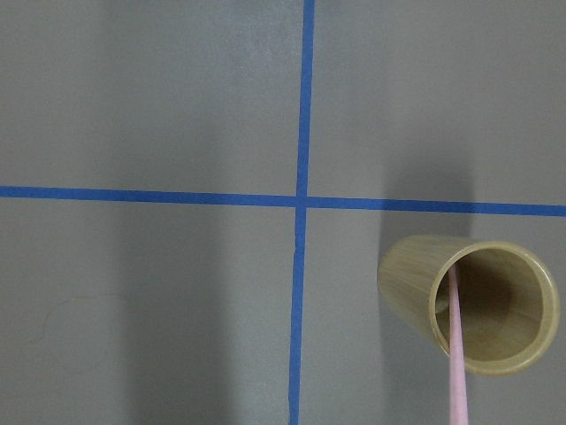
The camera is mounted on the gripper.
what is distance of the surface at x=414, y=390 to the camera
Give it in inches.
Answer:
Around 14.8 in.
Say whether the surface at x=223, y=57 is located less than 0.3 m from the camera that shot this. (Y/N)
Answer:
N.
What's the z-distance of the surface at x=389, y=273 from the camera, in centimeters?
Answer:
Its depth is about 33.7 cm.
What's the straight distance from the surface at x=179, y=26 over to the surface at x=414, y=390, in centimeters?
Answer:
Close to 39.6 cm.
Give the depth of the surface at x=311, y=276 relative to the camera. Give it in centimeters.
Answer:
About 37.4 cm from the camera.
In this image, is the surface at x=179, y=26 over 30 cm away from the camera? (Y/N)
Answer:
Y.
